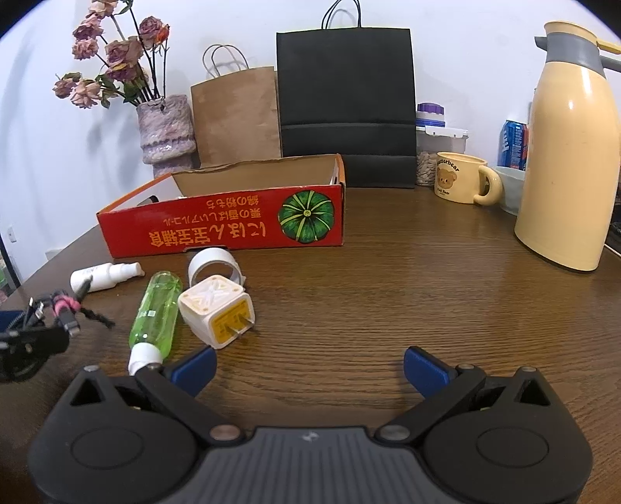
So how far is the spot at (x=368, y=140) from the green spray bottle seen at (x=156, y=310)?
Around 46.1 cm.

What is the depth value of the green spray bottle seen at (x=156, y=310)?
Around 19.2 cm.

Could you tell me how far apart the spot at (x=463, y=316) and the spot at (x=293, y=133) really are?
Around 44.9 cm.

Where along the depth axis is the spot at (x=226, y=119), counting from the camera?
Around 53.4 cm.

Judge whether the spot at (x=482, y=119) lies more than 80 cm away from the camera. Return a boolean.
False

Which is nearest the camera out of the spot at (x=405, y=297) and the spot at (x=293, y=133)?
The spot at (x=405, y=297).

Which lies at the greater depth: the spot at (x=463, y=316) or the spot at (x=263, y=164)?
The spot at (x=263, y=164).

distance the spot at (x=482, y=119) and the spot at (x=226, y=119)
Around 58.4 cm.

